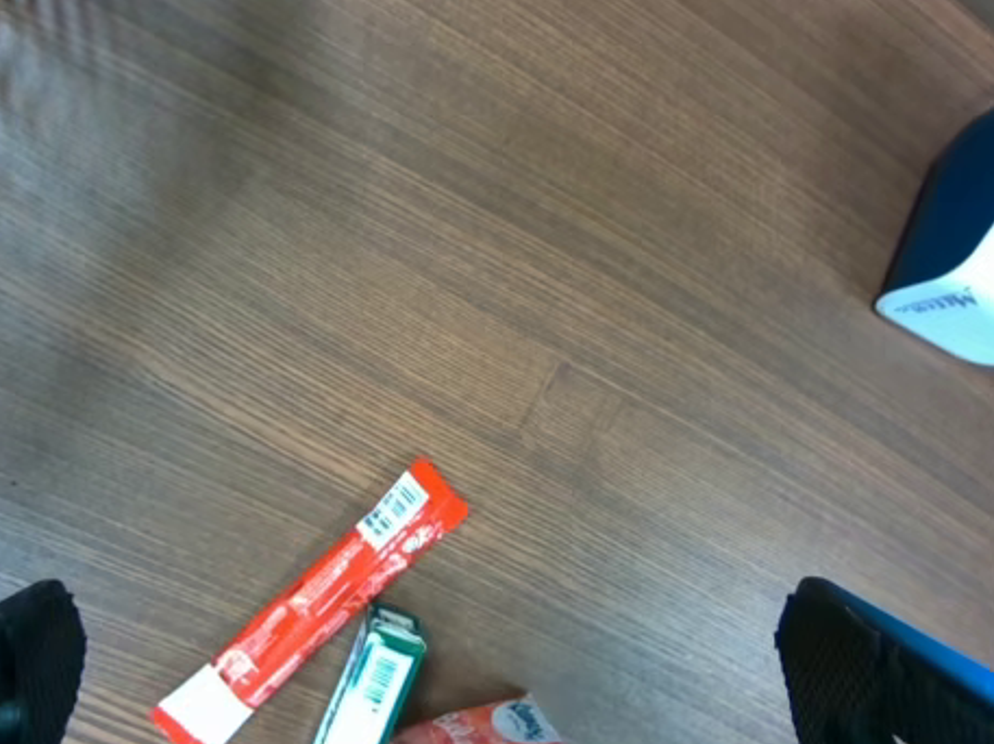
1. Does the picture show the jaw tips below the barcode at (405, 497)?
Yes.
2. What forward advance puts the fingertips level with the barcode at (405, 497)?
Around 0.184 m forward.
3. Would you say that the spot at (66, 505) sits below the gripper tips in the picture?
No.
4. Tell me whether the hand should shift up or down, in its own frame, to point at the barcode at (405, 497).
You'd move down.
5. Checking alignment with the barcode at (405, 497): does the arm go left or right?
From what I can see, left.
